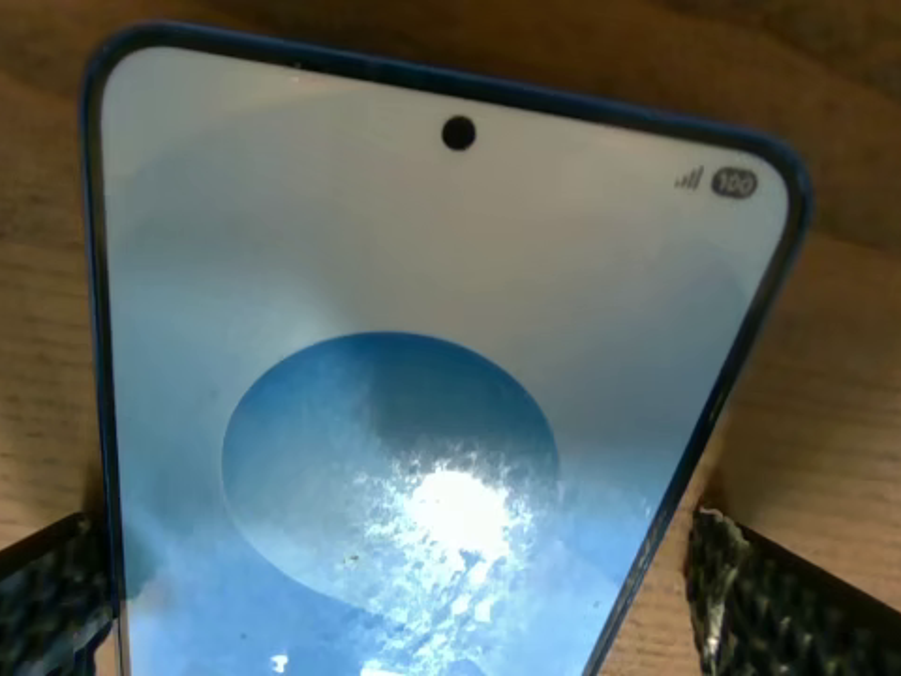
| sideways alignment to the phone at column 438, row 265 | Right: 0.4 cm |
| gripper line to the phone, vertical (wrist cam) | Up: 5.0 cm |
